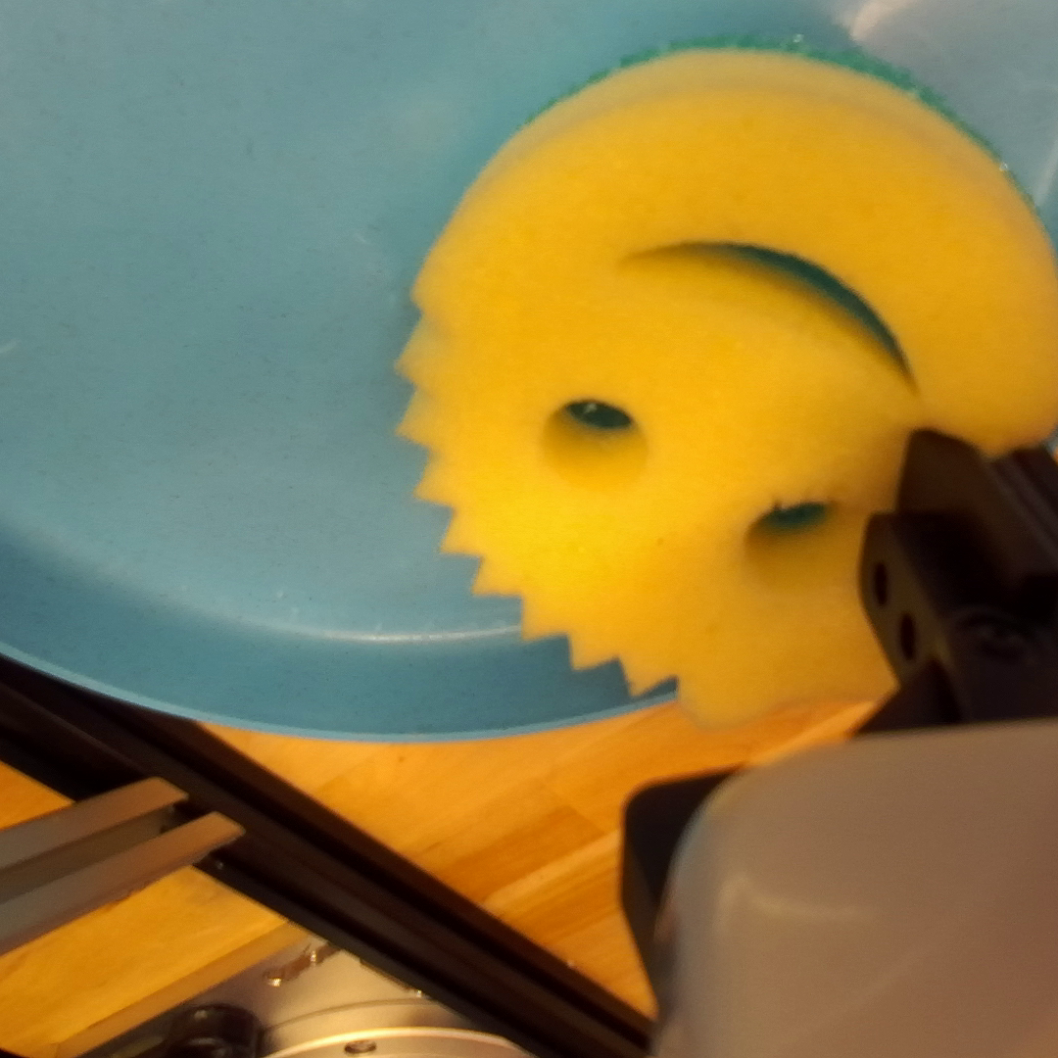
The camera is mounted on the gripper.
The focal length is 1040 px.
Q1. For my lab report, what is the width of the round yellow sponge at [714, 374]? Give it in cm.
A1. 7.4 cm

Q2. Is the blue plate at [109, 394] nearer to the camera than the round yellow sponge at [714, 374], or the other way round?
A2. the round yellow sponge

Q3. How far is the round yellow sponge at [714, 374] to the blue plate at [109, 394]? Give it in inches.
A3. 4.3 in

